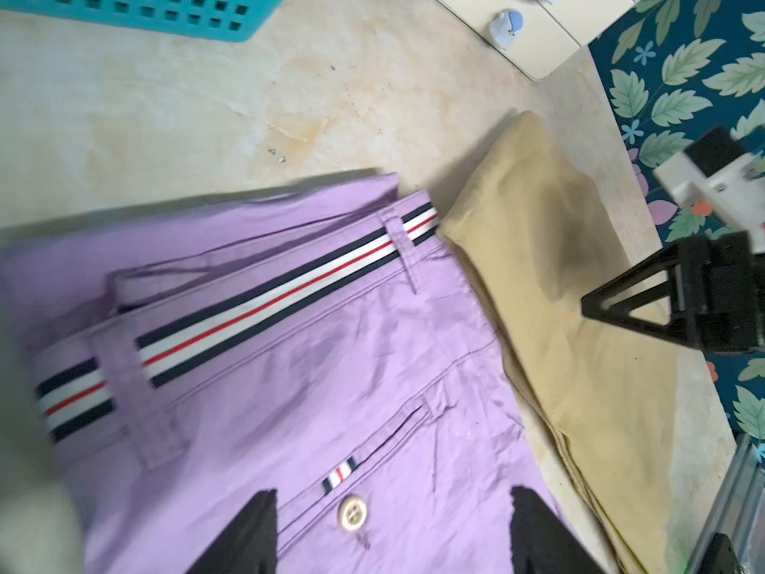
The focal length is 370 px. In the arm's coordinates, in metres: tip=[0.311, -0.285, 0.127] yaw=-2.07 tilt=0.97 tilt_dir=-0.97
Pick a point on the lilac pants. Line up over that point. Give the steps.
Lilac pants: pixel (290, 366)
Going straight down, the gripper lands at: (291, 479)
Gap right in the image: about -0.008 m
Gap up in the image: about 0.047 m
Image right, in the arm's axes = (cos(yaw), sin(yaw)) = (cos(-2.07), sin(-2.07)) = (-0.479, -0.878)
Image up, in the arm's axes = (-sin(yaw), cos(yaw)) = (0.878, -0.479)
Move = gap right * image right + gap up * image up = -0.008 * (-0.479, -0.878) + 0.047 * (0.878, -0.479) = (0.045, -0.015) m
Goal = tip + move = (0.311, -0.285) + (0.045, -0.015) = (0.356, -0.300) m
Distance to move = sqrt(0.045^2 + (-0.015)^2) = 0.047 m
Already lined up (within 0.02 m)? 0.047 >= 0.02, so no
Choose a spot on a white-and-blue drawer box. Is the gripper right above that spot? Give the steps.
White-and-blue drawer box: pixel (520, 25)
Going straight down, the gripper lands at: (291, 479)
Gap right in the image: about 0.175 m
Gap up in the image: about 0.380 m
Image right, in the arm's axes = (cos(yaw), sin(yaw)) = (cos(-2.07), sin(-2.07)) = (-0.479, -0.878)
Image up, in the arm's axes = (-sin(yaw), cos(yaw)) = (0.878, -0.479)
Move = gap right * image right + gap up * image up = 0.175 * (-0.479, -0.878) + 0.380 * (0.878, -0.479) = (0.250, -0.336) m
Goal = tip + move = (0.311, -0.285) + (0.250, -0.336) = (0.561, -0.621) m
Distance to move = sqrt(0.250^2 + (-0.336)^2) = 0.419 m
Lined up (within 0.02 m)? 0.419 >= 0.02, so no
